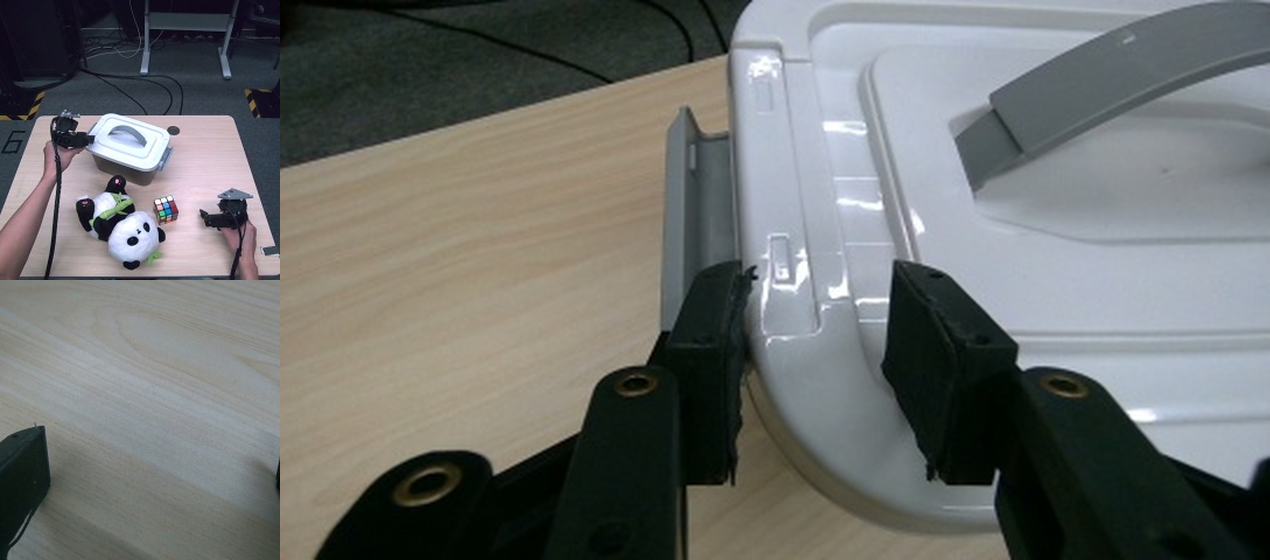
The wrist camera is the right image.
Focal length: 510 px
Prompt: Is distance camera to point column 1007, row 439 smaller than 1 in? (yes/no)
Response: no

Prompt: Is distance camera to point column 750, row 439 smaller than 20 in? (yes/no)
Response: yes

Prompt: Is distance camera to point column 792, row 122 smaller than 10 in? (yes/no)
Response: yes

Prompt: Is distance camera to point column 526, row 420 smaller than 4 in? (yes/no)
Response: no

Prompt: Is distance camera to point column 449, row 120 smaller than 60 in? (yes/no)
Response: yes

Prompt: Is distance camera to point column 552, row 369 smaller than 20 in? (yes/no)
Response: yes

